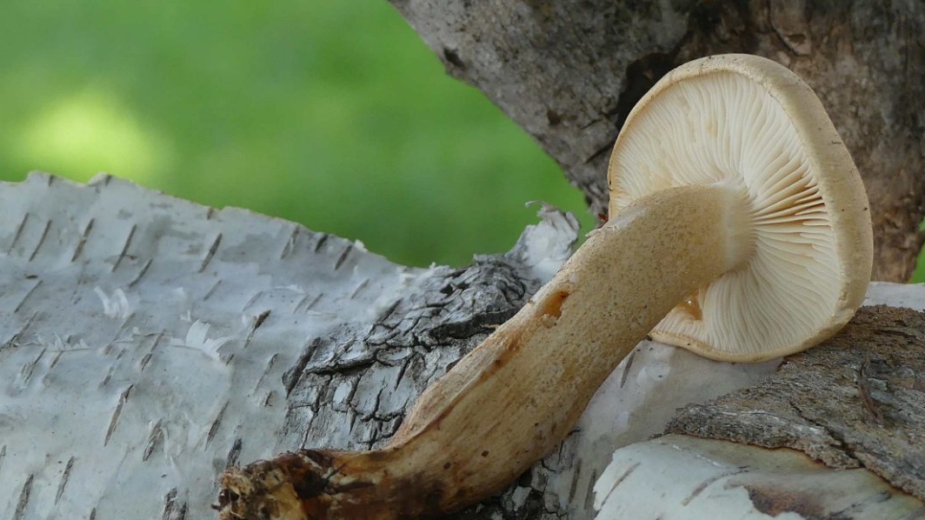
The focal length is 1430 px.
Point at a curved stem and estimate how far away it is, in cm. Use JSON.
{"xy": [499, 384], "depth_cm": 20.7}
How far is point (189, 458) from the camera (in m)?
0.212
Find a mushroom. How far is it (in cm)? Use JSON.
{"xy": [663, 254], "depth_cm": 22.4}
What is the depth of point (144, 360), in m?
0.224
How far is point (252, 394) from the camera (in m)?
0.218
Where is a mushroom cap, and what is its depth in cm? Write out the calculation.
Position in the image: (777, 192)
Edges: (700, 58), (807, 347)
Span in the image = √((807 - 700)² + (347 - 58)²) = 308 px
Real span ≈ 4.9 cm
Depth = focal length · real span / span in the image = 1430 · 4.9 / 308 = 22.8 cm
